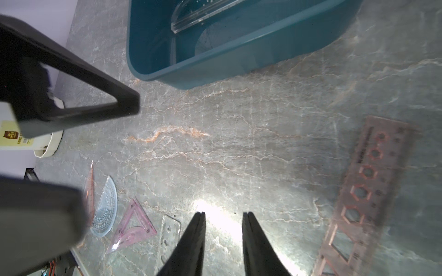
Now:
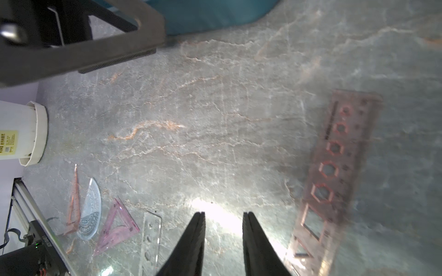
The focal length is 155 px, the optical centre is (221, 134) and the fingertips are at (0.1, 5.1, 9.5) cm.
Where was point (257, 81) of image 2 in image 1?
[288, 99]
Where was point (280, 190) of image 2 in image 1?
[308, 208]
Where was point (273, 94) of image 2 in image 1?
[305, 113]
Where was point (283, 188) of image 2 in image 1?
[311, 206]
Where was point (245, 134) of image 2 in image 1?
[273, 149]
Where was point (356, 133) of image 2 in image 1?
[391, 160]
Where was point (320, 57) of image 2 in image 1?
[356, 82]
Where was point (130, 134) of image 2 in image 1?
[151, 137]
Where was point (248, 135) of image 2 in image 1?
[277, 151]
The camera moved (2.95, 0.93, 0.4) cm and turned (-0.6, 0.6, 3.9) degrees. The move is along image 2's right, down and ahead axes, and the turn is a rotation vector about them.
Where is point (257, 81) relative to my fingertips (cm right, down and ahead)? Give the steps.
Match in image 1: (288, 99)
Lens distortion: small
With the camera's turn undone = (288, 99) rotated by (0.6, -0.6, -3.9) degrees = (284, 93)
Shift in x = 284 - 257 = 27 px
Pixels from centre = 284 - 221 = 63 px
Depth = (focal length * move right - pixels from centre * move ahead) / shift = (155 * 2.95 - 63 * 0.4) / 27 = (457.25 - 25.2) / 27 = 432.05 / 27 = 16.0 cm
Right of the camera ≈ 3.6 cm
Down from the camera ≈ -5.0 cm
From the fingertips = (right, down, depth) - fingertips = (3.6, -5.0, 16.0) - (0.1, 5.1, 9.5) = (3.5, -10.1, 6.5) cm
Between the fingers? no
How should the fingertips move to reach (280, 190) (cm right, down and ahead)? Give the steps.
Match in image 1: (308, 208)
Lens distortion: small
With the camera's turn undone = (308, 208) rotated by (0.6, -0.6, -3.9) degrees = (310, 200)
Shift in x = 310 - 280 = 30 px
Pixels from centre = 310 - 221 = 89 px
Depth = (focal length * move right - pixels from centre * move ahead) / shift = (155 * 2.95 - 89 * 0.4) / 30 = (457.25 - 35.6) / 30 = 421.65 / 30 = 14.1 cm
Right of the camera ≈ 5.3 cm
Down from the camera ≈ 4.8 cm
From the fingertips = (right, down, depth) - fingertips = (5.3, 4.8, 14.1) - (0.1, 5.1, 9.5) = (5.2, -0.3, 4.6) cm
Between the fingers? no
